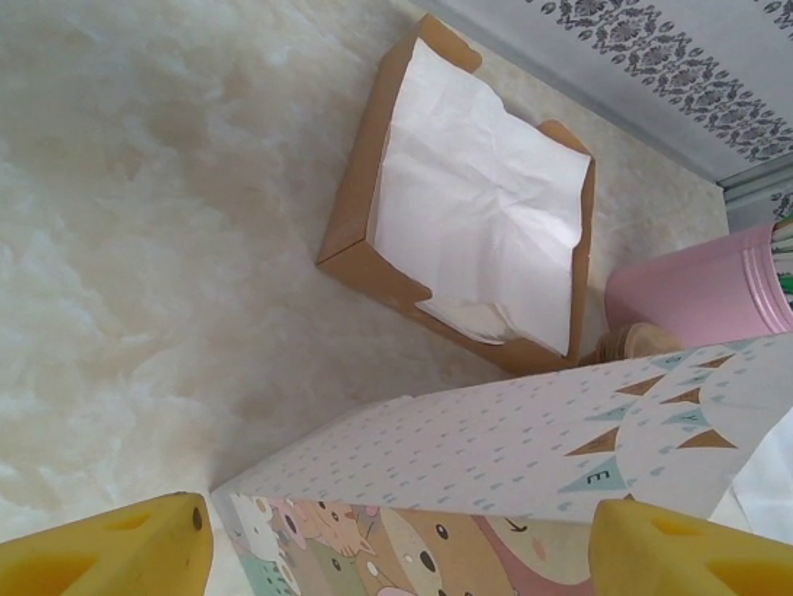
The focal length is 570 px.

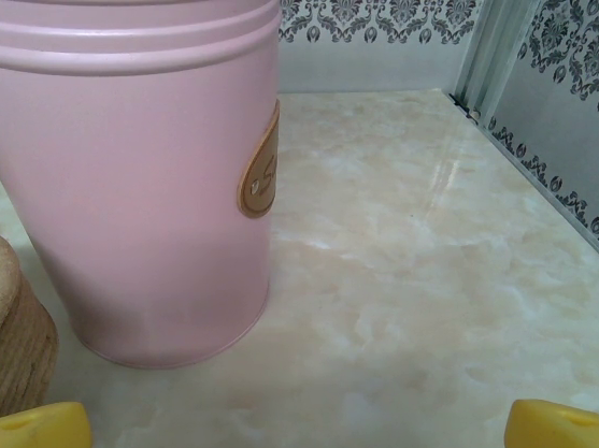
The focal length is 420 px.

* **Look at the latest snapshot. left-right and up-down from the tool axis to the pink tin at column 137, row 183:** 0.048 meters left, then 0.039 meters up.
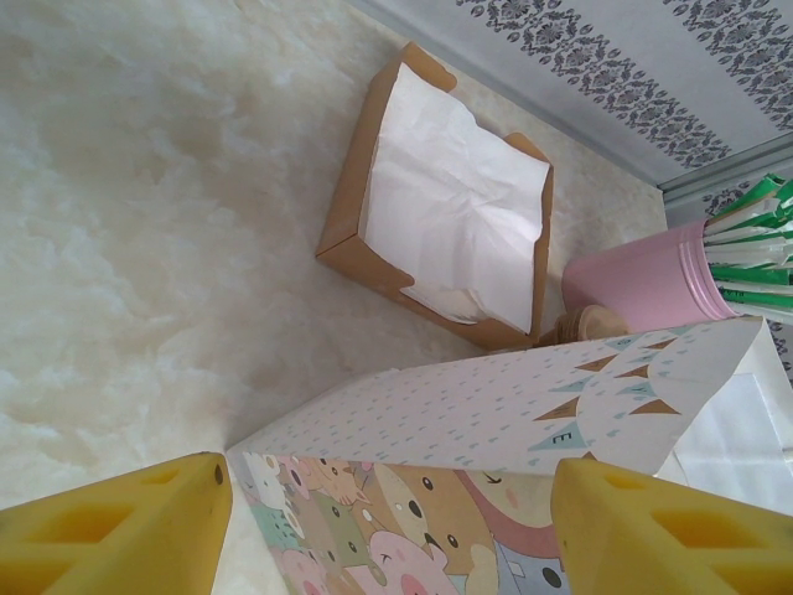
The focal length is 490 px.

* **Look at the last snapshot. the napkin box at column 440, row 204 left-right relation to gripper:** Right.
